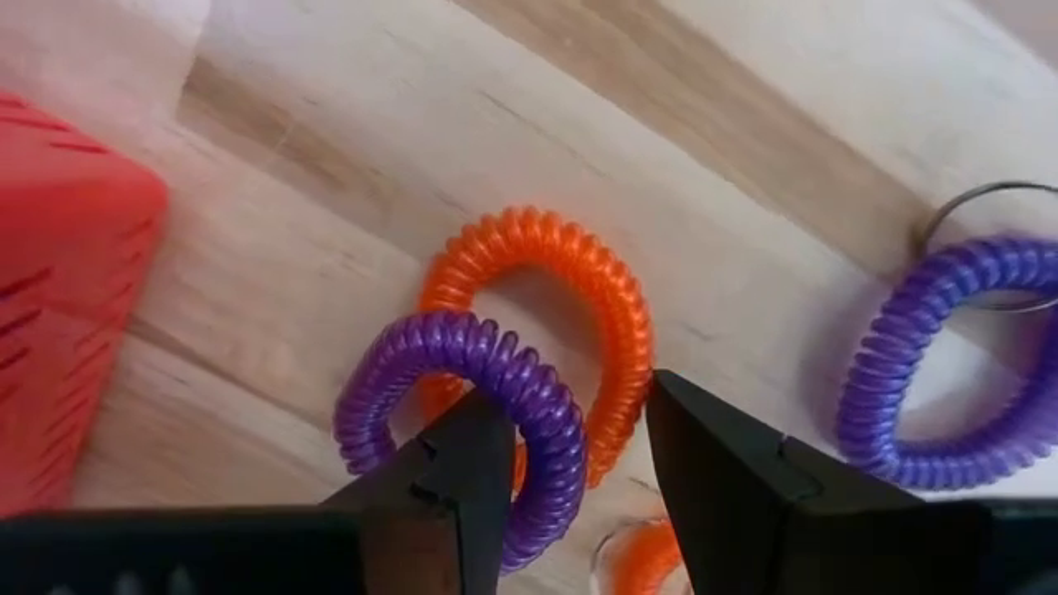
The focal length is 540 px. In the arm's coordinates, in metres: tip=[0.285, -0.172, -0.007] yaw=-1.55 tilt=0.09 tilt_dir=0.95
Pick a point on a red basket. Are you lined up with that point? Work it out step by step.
Red basket: at (83, 200)
Where the gripper would land: (589, 392)
Error right in the picture: about -0.072 m
Error up in the picture: about 0.041 m
Picture right, in the arm's axes = (cos(yaw), sin(yaw)) = (cos(-1.55), sin(-1.55)) = (0.021, -1.000)
Picture up, in the arm's axes = (-sin(yaw), cos(yaw)) = (1.000, 0.021)
Move = error right * picture right + error up * picture up = -0.072 * (0.021, -1.000) + 0.041 * (1.000, 0.021) = (0.039, 0.073) m
Goal = tip + move = (0.285, -0.172) + (0.039, 0.073) = (0.324, -0.099) m
Length of the move = sqrt(0.039^2 + 0.073^2) = 0.083 m
Lined up (within 0.02 m)? 0.083 >= 0.02, so no
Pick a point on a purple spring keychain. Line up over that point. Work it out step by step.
Purple spring keychain: at (435, 341)
Where the gripper would land: (589, 392)
Error right in the picture: about -0.027 m
Error up in the picture: about 0.016 m
Picture right, in the arm's axes = (cos(yaw), sin(yaw)) = (cos(-1.55), sin(-1.55)) = (0.021, -1.000)
Picture up, in the arm's axes = (-sin(yaw), cos(yaw)) = (1.000, 0.021)
Move = error right * picture right + error up * picture up = -0.027 * (0.021, -1.000) + 0.016 * (1.000, 0.021) = (0.015, 0.027) m
Goal = tip + move = (0.285, -0.172) + (0.015, 0.027) = (0.300, -0.145) m
Length of the move = sqrt(0.015^2 + 0.027^2) = 0.031 m
Lined up to begin with (within 0.02 m)? 0.031 >= 0.02, so no
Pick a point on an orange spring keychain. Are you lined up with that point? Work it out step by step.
Orange spring keychain: at (519, 238)
Where the gripper would land: (589, 392)
Error right in the picture: about -0.013 m
Error up in the picture: about 0.031 m
Picture right, in the arm's axes = (cos(yaw), sin(yaw)) = (cos(-1.55), sin(-1.55)) = (0.021, -1.000)
Picture up, in the arm's axes = (-sin(yaw), cos(yaw)) = (1.000, 0.021)
Move = error right * picture right + error up * picture up = -0.013 * (0.021, -1.000) + 0.031 * (1.000, 0.021) = (0.031, 0.014) m
Goal = tip + move = (0.285, -0.172) + (0.031, 0.014) = (0.316, -0.158) m
Length of the move = sqrt(0.031^2 + 0.014^2) = 0.034 m
Lined up (within 0.02 m)? 0.034 >= 0.02, so no
